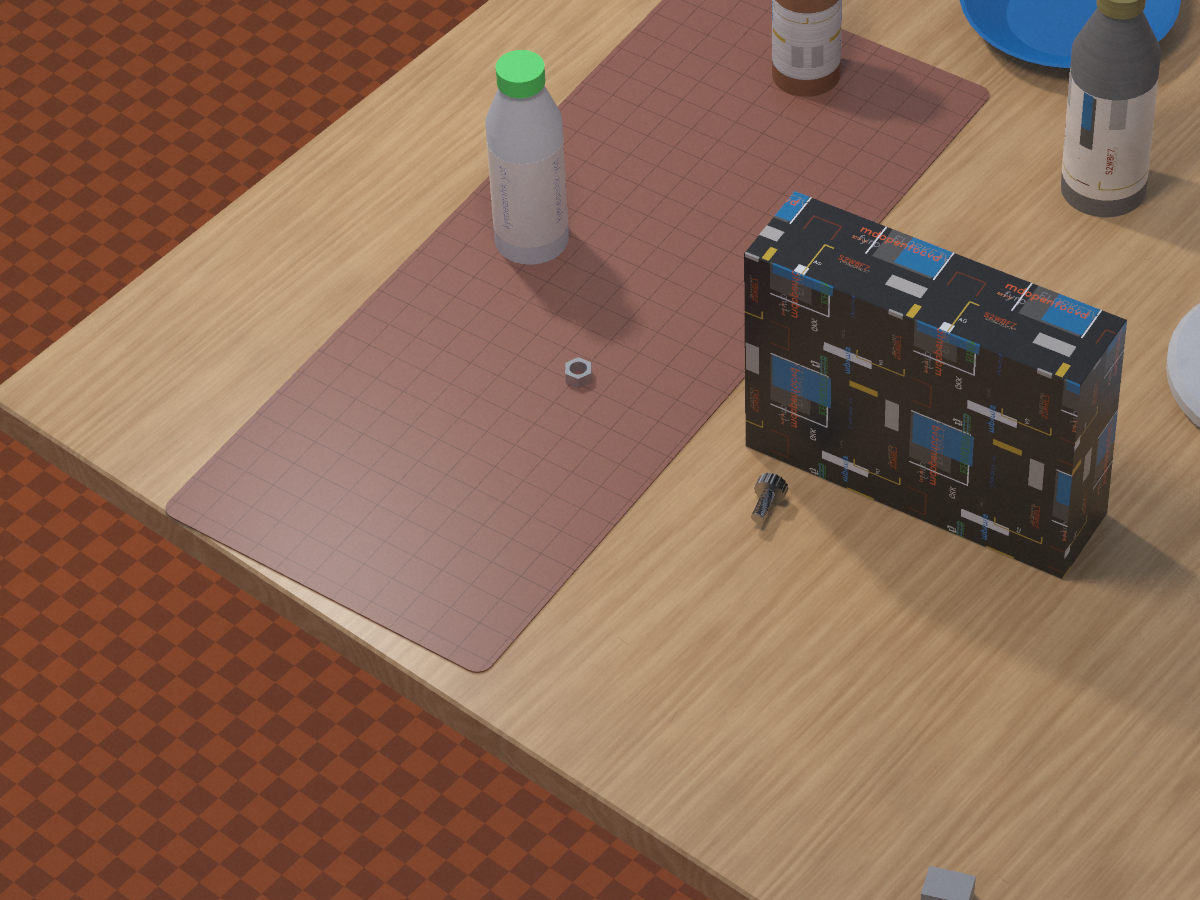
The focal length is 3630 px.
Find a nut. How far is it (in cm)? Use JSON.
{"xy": [578, 378], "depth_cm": 223.5}
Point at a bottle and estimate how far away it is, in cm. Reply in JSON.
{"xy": [526, 163], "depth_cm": 225.1}
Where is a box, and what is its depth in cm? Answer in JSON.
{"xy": [931, 382], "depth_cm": 207.0}
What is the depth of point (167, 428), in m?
2.23
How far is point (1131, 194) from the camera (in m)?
2.32
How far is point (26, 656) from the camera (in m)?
3.34
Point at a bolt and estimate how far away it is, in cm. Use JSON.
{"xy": [768, 494], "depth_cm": 216.2}
